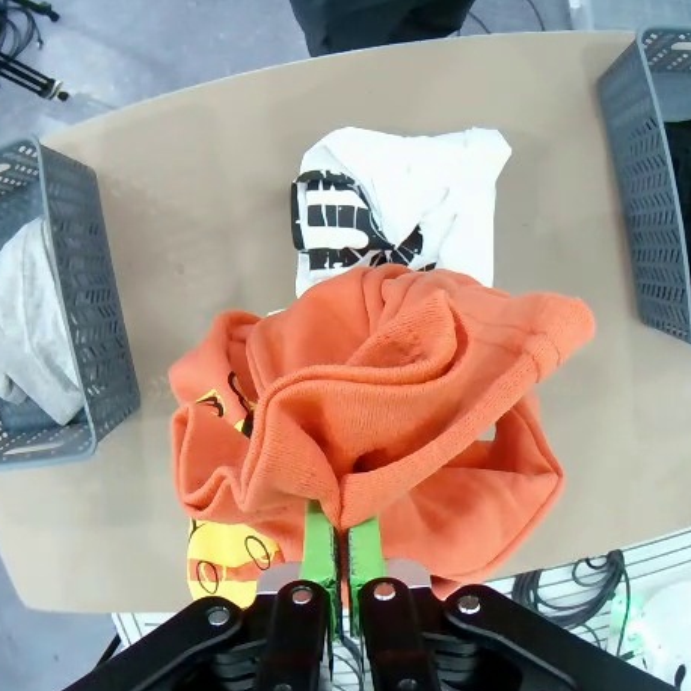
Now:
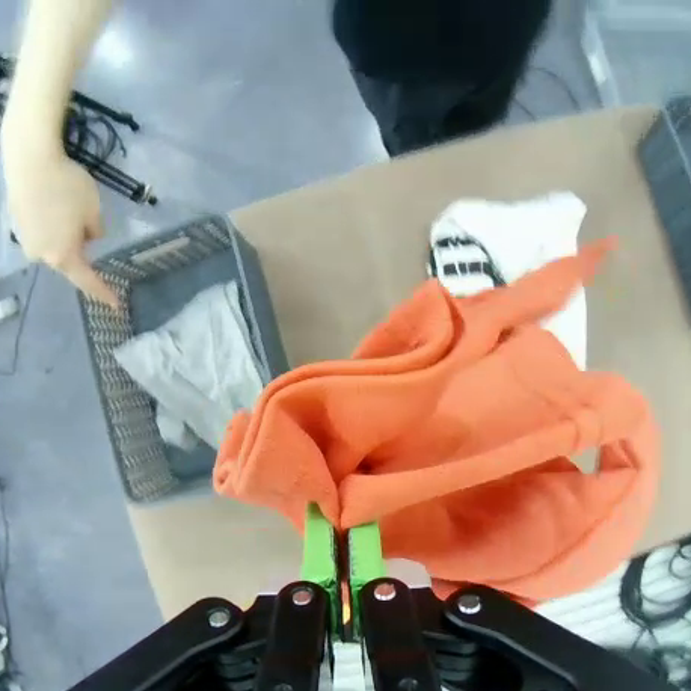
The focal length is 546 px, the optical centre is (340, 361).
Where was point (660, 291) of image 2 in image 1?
[599, 267]
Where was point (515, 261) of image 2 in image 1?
[403, 212]
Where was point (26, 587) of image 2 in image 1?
out of view
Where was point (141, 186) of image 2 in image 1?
[50, 81]
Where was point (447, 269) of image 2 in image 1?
[311, 213]
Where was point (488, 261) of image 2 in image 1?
[365, 208]
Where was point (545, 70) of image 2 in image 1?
out of view
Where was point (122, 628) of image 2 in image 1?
hidden
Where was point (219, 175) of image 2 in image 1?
[136, 68]
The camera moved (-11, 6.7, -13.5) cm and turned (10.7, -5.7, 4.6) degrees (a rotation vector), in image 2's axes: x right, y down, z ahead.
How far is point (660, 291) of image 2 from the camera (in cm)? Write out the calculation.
Match in image 1: (599, 267)
Lens distortion: too large to triangulate
Depth by eye ≈ 64.0 cm
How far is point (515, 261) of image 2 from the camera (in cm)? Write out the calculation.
Match in image 1: (403, 212)
Lens distortion: too large to triangulate
Depth by eye ≈ 61.1 cm
